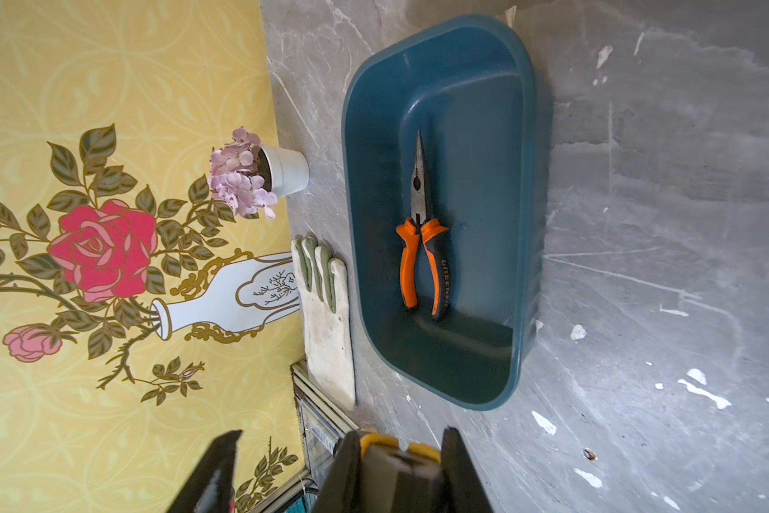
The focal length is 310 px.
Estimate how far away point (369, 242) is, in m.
0.296
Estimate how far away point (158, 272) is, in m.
0.449
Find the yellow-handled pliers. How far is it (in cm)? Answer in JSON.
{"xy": [374, 440], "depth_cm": 8.6}
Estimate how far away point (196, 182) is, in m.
0.455
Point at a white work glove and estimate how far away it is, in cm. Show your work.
Location: (327, 319)
Opposite edges: (315, 236), (339, 403)
Size in pixels = √((339 − 315)² + (403 − 236)²) = 169 px
Physical size ≈ 25.9 cm
Distance = focal length × physical size / size in pixels = 310 × 25.9 / 169 = 47.5 cm
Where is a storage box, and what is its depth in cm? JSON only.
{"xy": [440, 376], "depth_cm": 26.9}
